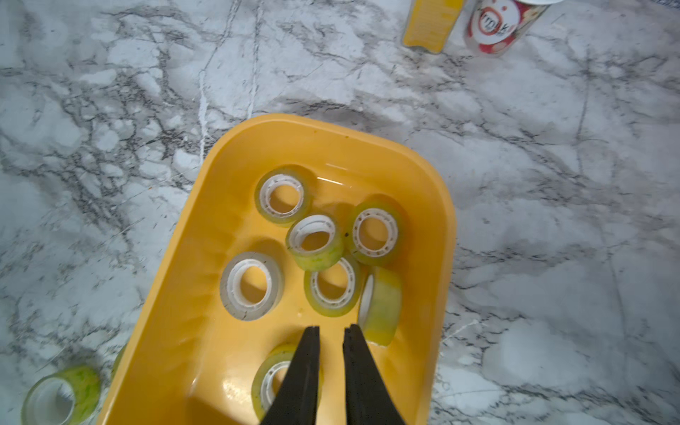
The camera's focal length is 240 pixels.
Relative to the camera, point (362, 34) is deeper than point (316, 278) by 7.3 cm.
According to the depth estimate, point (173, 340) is 16.0 cm from the camera.
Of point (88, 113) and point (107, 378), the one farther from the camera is point (88, 113).
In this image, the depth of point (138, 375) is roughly 13.9 cm.
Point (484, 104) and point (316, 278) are 22.4 cm apart.
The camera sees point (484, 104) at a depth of 23.5 cm.
